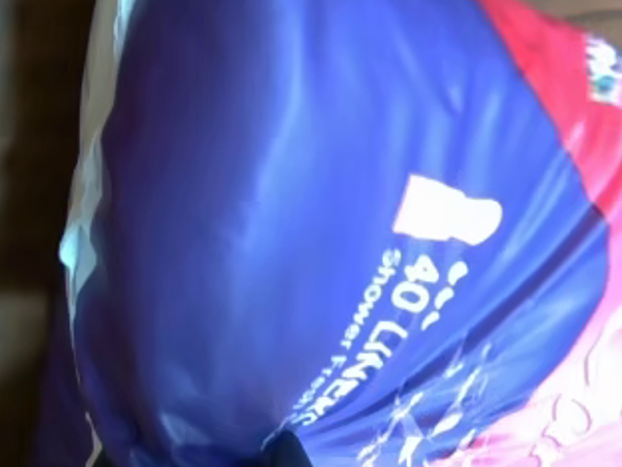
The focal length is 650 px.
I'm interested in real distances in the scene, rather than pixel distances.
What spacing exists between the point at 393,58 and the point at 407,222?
0.022 m

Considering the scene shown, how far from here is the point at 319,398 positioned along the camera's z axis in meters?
0.085

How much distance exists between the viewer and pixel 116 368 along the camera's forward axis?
0.076m

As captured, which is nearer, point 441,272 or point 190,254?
point 190,254

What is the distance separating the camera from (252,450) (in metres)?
0.078

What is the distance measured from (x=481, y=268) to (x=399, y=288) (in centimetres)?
1.5

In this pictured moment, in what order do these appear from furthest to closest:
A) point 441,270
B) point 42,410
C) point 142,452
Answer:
point 42,410, point 441,270, point 142,452

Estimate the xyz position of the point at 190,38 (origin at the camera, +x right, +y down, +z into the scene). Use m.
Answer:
(-0.015, -0.024, 0.079)

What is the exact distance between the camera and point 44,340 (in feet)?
0.380

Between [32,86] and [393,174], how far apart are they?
61 mm

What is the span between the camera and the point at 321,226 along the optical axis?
3.25 inches

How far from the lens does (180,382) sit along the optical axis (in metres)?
0.074

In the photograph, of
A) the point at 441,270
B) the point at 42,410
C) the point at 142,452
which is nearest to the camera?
the point at 142,452

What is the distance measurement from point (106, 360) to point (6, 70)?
0.176ft

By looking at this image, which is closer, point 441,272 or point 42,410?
point 441,272

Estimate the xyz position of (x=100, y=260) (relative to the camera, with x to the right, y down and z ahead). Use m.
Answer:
(-0.026, 0.003, 0.078)

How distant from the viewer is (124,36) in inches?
3.28

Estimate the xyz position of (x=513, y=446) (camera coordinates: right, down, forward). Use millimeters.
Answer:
(34, 36, 118)

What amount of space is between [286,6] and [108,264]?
0.038 metres

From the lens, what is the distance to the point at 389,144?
88 millimetres

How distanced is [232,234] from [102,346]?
21 mm

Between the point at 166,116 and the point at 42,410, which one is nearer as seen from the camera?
the point at 166,116

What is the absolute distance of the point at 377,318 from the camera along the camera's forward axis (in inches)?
3.55
